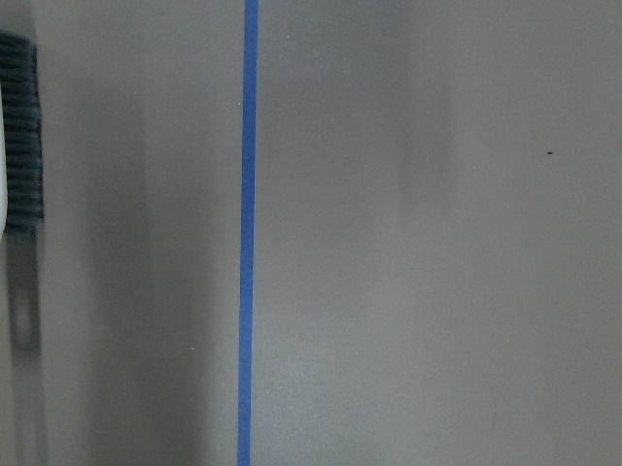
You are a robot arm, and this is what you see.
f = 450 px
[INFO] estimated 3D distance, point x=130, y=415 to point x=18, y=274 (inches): 5
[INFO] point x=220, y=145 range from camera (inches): 13
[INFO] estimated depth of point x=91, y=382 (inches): 14
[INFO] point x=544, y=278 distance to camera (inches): 14
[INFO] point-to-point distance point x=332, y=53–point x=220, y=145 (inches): 4
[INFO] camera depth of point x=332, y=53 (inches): 13
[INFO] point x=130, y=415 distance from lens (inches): 14
